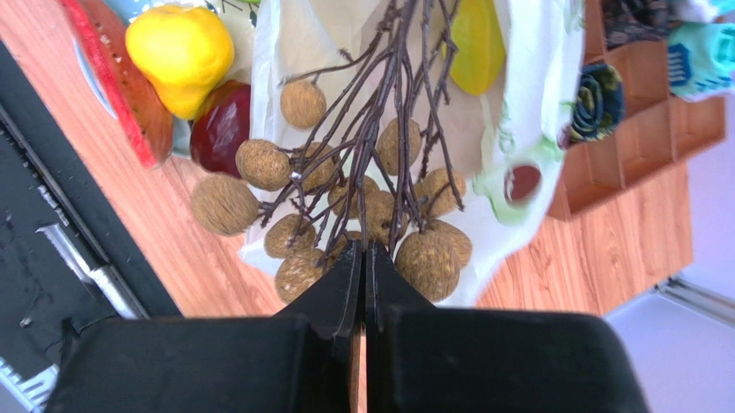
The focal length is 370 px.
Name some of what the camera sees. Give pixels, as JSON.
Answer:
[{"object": "yellow fruit", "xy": [476, 43]}]

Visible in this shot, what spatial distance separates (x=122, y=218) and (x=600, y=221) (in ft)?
1.959

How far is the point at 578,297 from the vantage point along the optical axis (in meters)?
0.552

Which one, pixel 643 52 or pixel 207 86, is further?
pixel 643 52

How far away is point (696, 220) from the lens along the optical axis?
0.571 m

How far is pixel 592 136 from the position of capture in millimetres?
415

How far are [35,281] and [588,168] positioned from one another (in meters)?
0.632

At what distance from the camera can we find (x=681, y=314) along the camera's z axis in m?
0.598

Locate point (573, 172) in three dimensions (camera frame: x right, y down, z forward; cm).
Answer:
(27.7, -4.3, 48.2)

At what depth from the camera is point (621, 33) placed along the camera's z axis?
0.395m

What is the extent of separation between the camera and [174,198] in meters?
0.361

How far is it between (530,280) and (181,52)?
0.495 m

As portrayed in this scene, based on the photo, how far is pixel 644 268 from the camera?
0.576 metres

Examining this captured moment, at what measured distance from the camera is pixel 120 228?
36.6 cm

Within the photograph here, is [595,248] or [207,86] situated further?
[595,248]

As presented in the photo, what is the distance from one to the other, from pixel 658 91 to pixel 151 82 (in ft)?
1.808

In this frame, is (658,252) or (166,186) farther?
(658,252)

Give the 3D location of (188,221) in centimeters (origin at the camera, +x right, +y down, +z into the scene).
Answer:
(-17.5, 1.6, 37.1)
